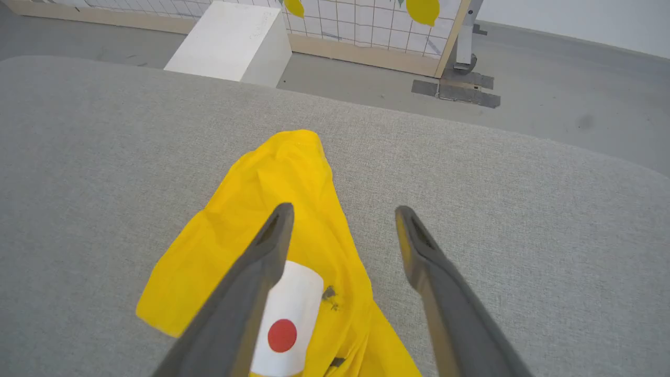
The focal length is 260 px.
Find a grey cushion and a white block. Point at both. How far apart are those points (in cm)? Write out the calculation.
Grey cushion: pixel (104, 157), depth ≈ 28.1 cm
White block: pixel (230, 42), depth ≈ 66.7 cm
Difference in the image plane ≈ 34.9 cm
Depth difference = 66.7 - 28.1 = 38.6 cm
Distance = sqrt(difference in the image plane^2 + depth difference^2) = sqrt(34.9^2 + 38.6^2) = 52.0 cm
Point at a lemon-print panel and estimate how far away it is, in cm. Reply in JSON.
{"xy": [366, 20], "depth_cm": 66.4}
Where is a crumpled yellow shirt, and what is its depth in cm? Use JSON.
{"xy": [261, 184], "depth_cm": 22.2}
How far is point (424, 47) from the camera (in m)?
0.684
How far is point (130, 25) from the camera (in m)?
0.912
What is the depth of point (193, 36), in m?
0.689
